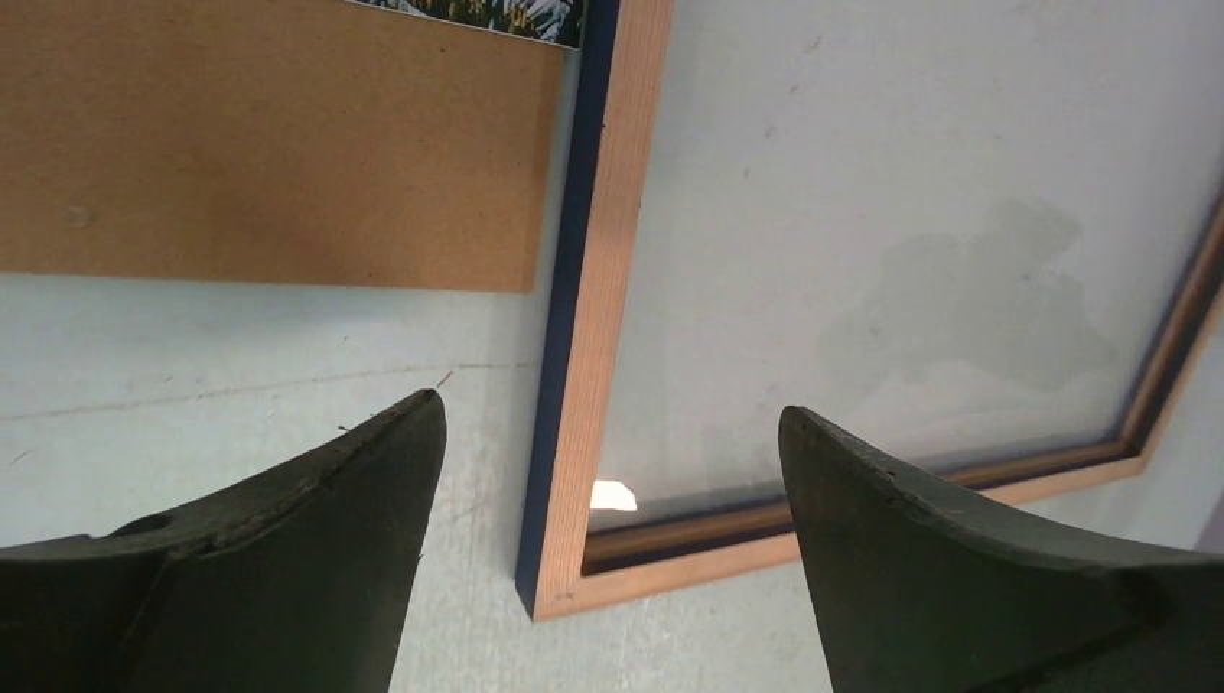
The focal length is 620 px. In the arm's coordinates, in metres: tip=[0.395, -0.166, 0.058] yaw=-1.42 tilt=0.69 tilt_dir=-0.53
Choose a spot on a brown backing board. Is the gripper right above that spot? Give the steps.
Brown backing board: at (274, 145)
Going straight down, the gripper lands at: (549, 369)
Offset right in the picture ≈ -0.060 m
Offset up in the picture ≈ 0.064 m
Picture right, in the arm's axes = (cos(yaw), sin(yaw)) = (cos(-1.42), sin(-1.42)) = (0.150, -0.989)
Picture up, in the arm's axes = (-sin(yaw), cos(yaw)) = (0.989, 0.150)
Move = offset right × picture right + offset up × picture up = -0.060 × (0.150, -0.989) + 0.064 × (0.989, 0.150) = (0.054, 0.069) m
Target = tip + move = (0.395, -0.166) + (0.054, 0.069) = (0.449, -0.097) m
Distance to move = √(0.054² + 0.069²) = 0.088 m
Lined up (within 0.02 m)? 0.088 ≥ 0.02, so no
